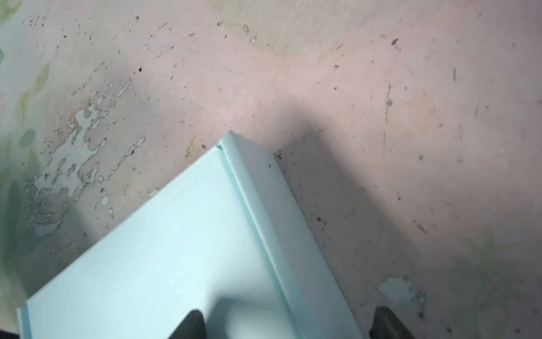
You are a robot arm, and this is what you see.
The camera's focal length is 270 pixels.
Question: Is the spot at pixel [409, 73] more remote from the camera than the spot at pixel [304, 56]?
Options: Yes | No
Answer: No

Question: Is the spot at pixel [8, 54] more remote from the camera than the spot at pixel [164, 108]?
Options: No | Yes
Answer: Yes

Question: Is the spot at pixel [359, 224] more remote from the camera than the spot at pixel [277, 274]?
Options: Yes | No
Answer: Yes

